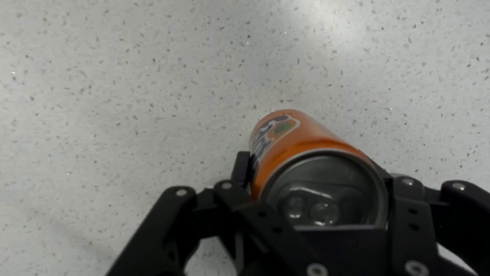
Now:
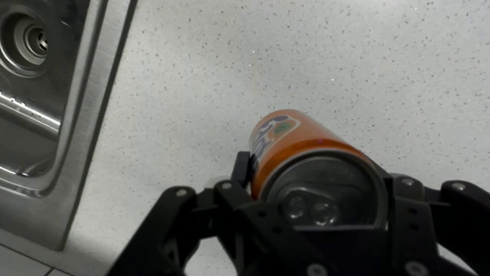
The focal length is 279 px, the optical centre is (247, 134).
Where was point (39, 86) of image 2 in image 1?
out of view
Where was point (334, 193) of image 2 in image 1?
moved
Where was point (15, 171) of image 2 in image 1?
out of view
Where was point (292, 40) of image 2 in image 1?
out of view
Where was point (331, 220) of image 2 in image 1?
moved
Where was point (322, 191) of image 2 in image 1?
moved
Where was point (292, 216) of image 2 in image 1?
moved
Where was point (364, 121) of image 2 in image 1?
[236, 26]
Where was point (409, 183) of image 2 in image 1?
on the gripper
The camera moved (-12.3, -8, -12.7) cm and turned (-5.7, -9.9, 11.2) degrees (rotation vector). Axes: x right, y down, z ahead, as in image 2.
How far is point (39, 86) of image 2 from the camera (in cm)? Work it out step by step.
In image 1: out of view, so can't triangulate
Depth by eye ≈ 47.8 cm
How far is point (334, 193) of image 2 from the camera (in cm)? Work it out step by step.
In image 1: it moved, so can't triangulate
Depth by eye ≈ 13.0 cm
